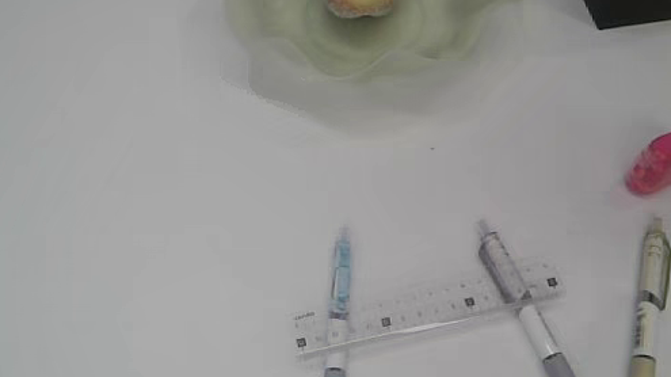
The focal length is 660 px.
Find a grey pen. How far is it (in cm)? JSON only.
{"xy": [338, 313], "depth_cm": 38.5}
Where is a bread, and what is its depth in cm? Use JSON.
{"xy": [353, 2], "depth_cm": 45.7}
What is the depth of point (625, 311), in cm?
38.9
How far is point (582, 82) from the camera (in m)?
0.471
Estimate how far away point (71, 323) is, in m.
0.403
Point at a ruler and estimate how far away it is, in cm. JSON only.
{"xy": [443, 303], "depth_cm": 38.5}
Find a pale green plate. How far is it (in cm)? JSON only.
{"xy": [277, 14], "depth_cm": 50.6}
